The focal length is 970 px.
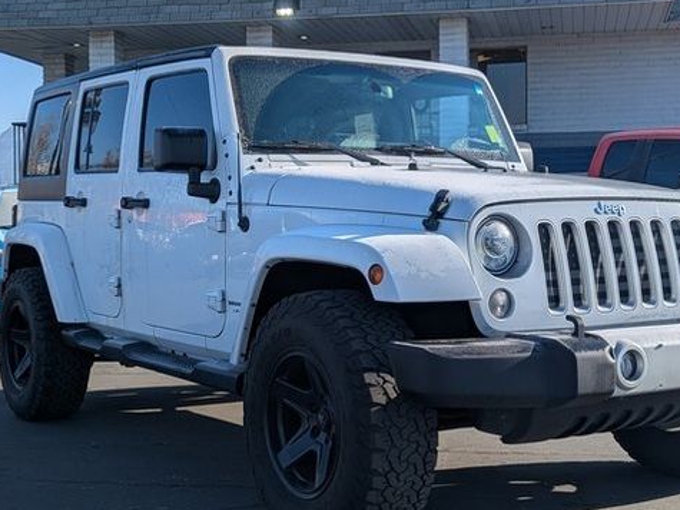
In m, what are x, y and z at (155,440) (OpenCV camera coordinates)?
(-1.12, 1.13, 6.01)

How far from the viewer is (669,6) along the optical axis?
13822 mm

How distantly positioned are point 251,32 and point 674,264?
12.0 m

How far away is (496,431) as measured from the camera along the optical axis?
3647 millimetres

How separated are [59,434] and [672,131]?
6553 mm

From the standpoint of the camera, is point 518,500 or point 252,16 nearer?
point 518,500

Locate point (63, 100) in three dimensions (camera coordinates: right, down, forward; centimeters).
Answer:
(-184, -103, 657)

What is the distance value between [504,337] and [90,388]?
16.7ft

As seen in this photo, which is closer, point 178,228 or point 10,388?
point 178,228

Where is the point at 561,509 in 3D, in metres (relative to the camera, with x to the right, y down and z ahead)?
(1.01, 1.15, 4.40)

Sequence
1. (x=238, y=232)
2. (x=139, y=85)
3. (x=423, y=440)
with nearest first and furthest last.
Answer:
(x=423, y=440) → (x=238, y=232) → (x=139, y=85)

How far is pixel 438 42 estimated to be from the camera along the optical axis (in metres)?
15.1

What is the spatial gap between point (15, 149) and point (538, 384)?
895 centimetres

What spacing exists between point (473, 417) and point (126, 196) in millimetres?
2535

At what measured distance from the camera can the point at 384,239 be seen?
3.55 meters

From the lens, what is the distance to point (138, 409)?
23.0ft

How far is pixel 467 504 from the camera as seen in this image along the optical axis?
452cm

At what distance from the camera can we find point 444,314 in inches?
150

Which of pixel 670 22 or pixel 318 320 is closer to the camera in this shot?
pixel 318 320

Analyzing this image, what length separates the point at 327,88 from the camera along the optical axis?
493cm

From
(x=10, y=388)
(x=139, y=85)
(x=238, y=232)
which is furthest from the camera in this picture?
(x=10, y=388)

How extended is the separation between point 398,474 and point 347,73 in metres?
2.33

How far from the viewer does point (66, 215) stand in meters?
6.22
